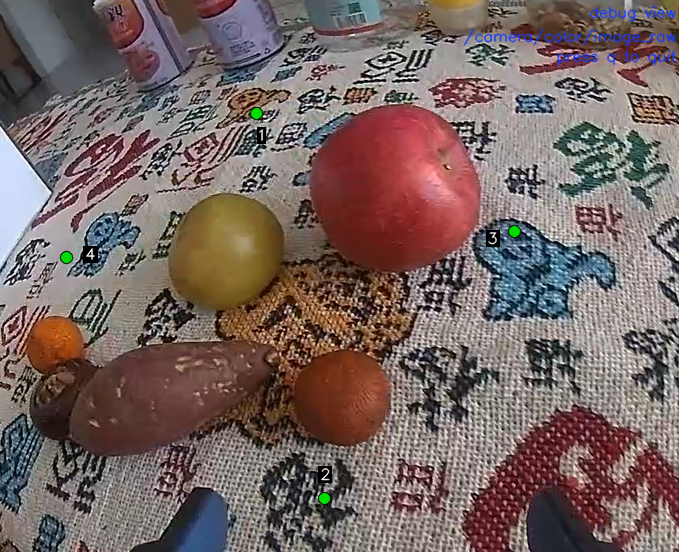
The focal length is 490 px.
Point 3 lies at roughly 204 mm from the camera.
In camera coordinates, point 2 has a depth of 153 mm.
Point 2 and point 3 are 135 mm apart.
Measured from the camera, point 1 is 347 mm away.
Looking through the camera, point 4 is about 309 mm away.
